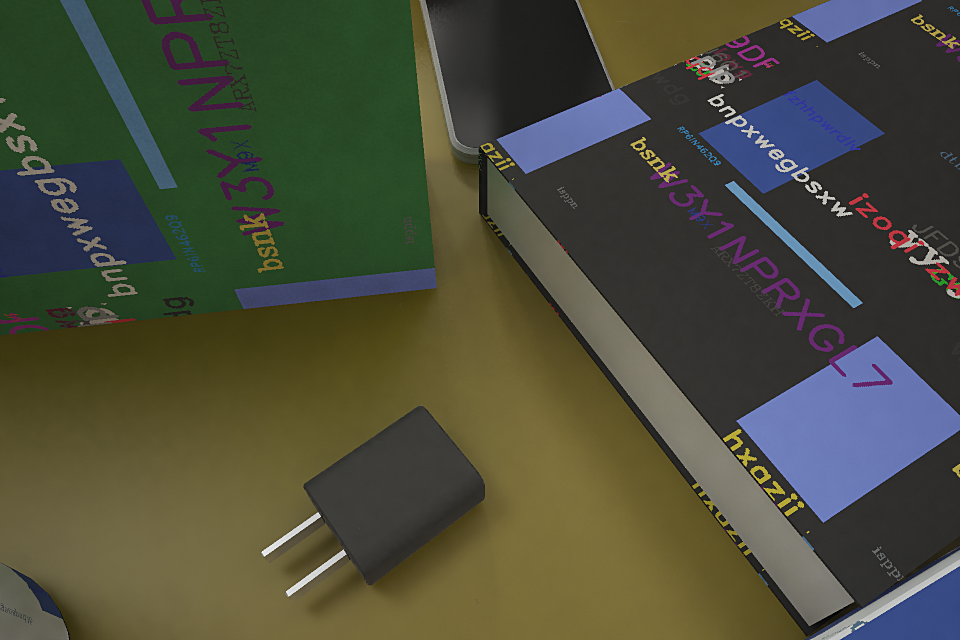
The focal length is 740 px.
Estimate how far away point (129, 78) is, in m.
0.17
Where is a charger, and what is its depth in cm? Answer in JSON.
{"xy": [387, 499], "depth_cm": 19.4}
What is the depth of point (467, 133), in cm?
28.4
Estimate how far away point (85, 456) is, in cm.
22.0
